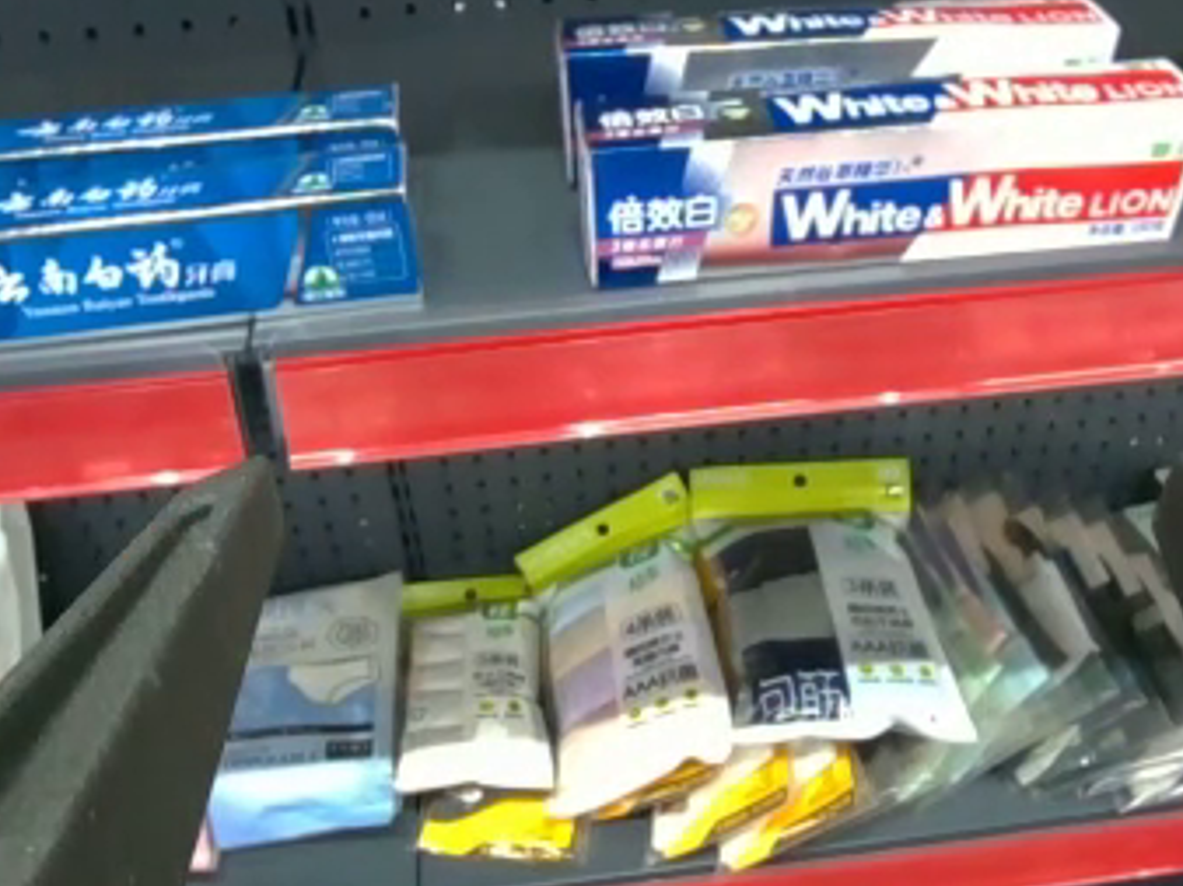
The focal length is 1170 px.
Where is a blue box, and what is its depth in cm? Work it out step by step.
Position in the image: (187, 246)
Endpoints: (138, 179), (152, 329)
Size in the image = sqrt((152 - 138)^2 + (329 - 179)^2) = 151 px
Actual size ≈ 5.2 cm
Depth = focal length * actual size / size in the image = 1170 * 5.2 / 151 = 40.3 cm
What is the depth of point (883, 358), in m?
0.42
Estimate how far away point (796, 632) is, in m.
0.70
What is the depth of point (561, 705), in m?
0.75
